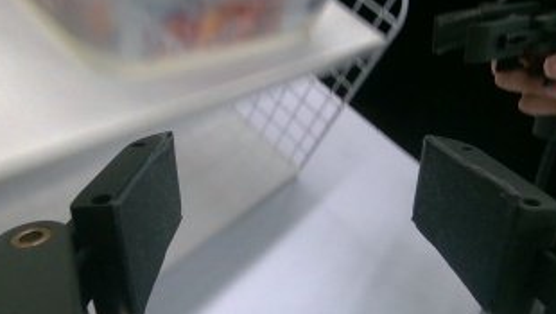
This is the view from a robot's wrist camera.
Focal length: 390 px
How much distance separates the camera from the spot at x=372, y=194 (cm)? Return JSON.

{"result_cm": 53.5}

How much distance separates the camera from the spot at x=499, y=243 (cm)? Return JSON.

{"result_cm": 7.8}

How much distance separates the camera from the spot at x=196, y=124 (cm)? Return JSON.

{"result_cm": 45.9}

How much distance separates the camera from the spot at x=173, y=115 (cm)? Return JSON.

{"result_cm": 17.5}

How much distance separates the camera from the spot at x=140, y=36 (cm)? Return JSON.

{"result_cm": 16.7}

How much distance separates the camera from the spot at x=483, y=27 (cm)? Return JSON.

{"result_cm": 25.0}

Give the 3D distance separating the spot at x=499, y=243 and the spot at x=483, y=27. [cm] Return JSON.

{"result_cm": 21.6}

